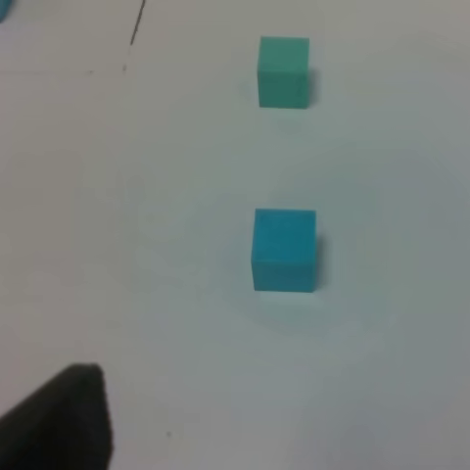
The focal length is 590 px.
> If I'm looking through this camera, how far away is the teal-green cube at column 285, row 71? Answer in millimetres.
The camera is 475 millimetres from the teal-green cube at column 285, row 71.
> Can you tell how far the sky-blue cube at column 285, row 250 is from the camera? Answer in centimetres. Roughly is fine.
37 centimetres or so.
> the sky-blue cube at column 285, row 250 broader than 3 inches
no
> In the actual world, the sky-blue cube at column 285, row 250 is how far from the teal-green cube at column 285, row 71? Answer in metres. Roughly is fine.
Estimated: 0.17 metres.
